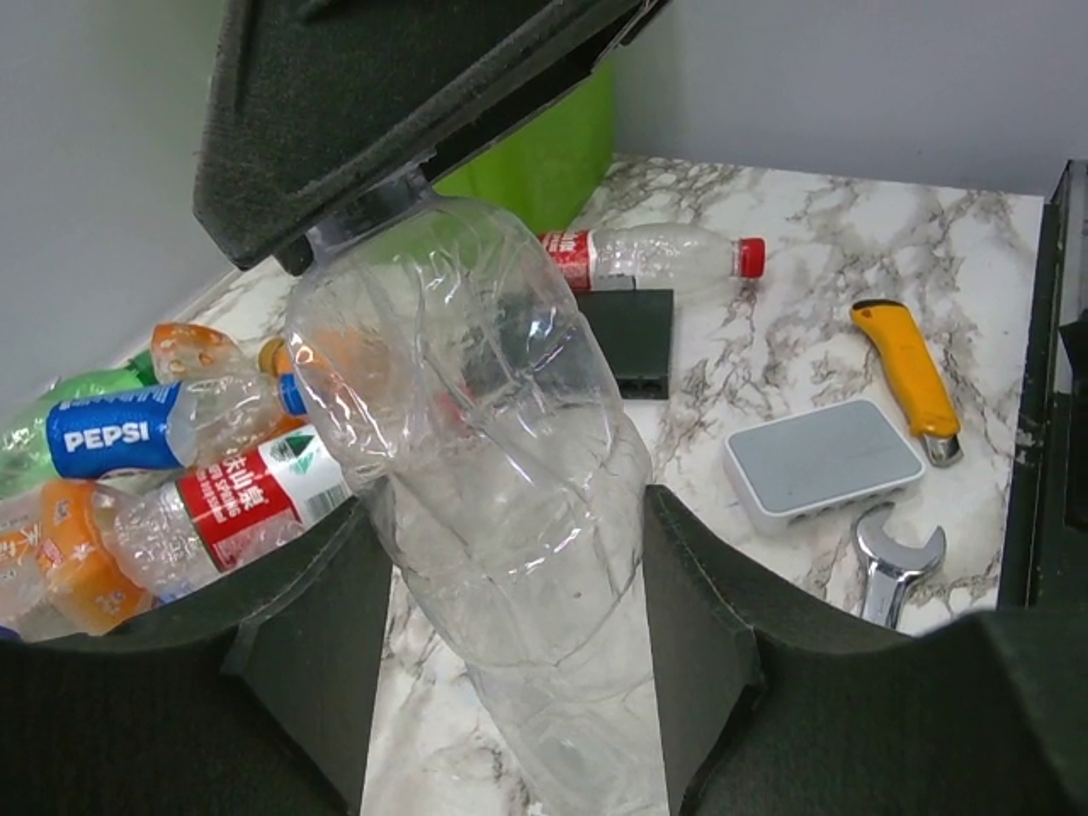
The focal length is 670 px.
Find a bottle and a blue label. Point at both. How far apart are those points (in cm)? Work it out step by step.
Bottle: at (459, 386), depth ≈ 12.7 cm
Blue label: at (104, 434), depth ≈ 43.2 cm
Difference in the image plane ≈ 27.5 cm
Depth difference = 43.2 - 12.7 = 30.5 cm
Distance = sqrt(difference in the image plane^2 + depth difference^2) = sqrt(27.5^2 + 30.5^2) = 41.1 cm
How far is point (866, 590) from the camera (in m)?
0.364
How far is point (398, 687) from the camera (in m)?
0.097
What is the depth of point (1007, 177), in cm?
62.5
